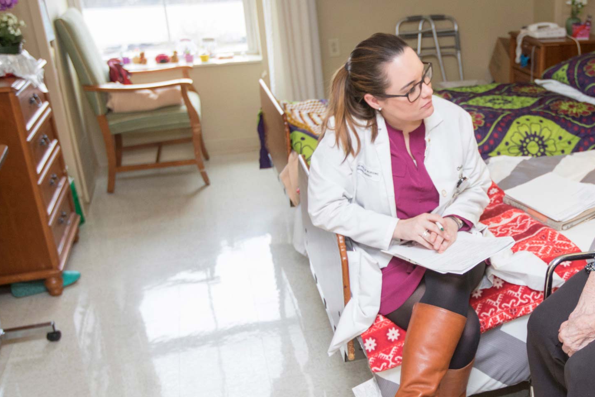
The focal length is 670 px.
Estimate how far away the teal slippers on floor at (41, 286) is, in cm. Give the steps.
Endpoints: (10, 292), (80, 275)
Real size ≈ 30.0 cm
Apparent size = √((80 - 10)² + (292 - 275)²) = 72 px
Depth = focal length · real size / apparent size = 670 · 30.0 / 72 = 279.2 cm
